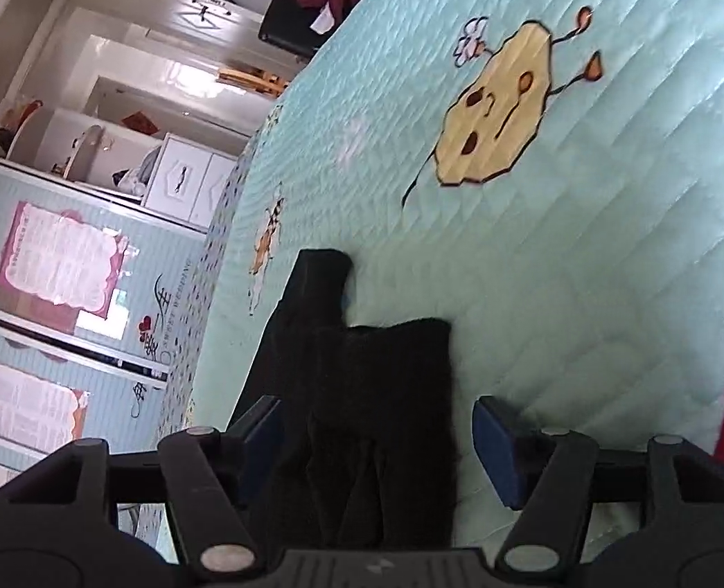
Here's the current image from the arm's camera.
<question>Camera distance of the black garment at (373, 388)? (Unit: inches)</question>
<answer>It's 7.7 inches away.</answer>
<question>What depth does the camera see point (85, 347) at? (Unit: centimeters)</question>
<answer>I'd estimate 230.9 centimeters.</answer>
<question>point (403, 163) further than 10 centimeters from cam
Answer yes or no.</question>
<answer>yes</answer>
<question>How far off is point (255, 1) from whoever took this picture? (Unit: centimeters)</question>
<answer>The camera is 229.3 centimeters from point (255, 1).</answer>
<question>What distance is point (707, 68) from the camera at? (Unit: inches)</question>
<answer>Roughly 3.7 inches from the viewpoint.</answer>
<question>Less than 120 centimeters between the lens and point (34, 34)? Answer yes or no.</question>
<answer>no</answer>
